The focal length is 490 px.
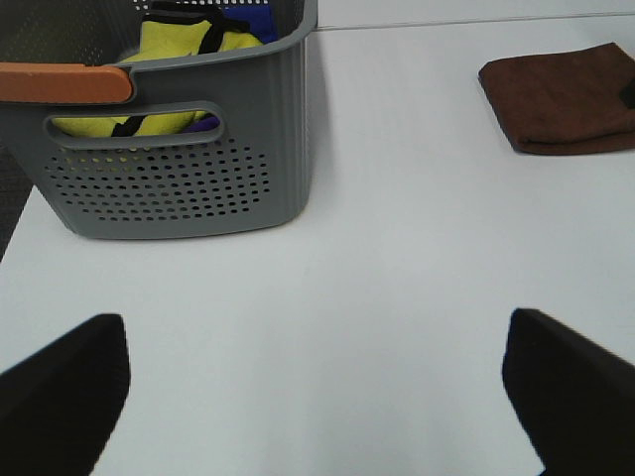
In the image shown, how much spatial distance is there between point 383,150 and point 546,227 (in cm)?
16.8

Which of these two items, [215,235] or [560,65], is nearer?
[215,235]

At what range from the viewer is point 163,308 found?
1.291 ft

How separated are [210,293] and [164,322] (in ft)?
0.14

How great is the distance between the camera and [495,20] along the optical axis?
25.64 inches

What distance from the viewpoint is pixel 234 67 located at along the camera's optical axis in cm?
29.4

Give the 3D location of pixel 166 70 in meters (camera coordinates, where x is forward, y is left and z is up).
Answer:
(0.290, 0.088, 0.086)

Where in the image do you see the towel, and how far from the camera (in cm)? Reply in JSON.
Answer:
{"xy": [560, 93], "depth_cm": 51.5}

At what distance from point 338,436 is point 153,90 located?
0.25 m

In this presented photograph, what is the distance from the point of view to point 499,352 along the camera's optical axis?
1.163 ft

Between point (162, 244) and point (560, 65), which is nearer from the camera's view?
point (162, 244)

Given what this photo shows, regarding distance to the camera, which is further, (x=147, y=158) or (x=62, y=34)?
(x=62, y=34)

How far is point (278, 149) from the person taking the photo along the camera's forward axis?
0.36m

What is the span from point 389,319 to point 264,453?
131 mm

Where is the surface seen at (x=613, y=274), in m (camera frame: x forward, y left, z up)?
(0.400, -0.241, -0.047)

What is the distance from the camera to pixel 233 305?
1.287ft

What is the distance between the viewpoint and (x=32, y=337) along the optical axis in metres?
0.38

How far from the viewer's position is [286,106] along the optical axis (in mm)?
332
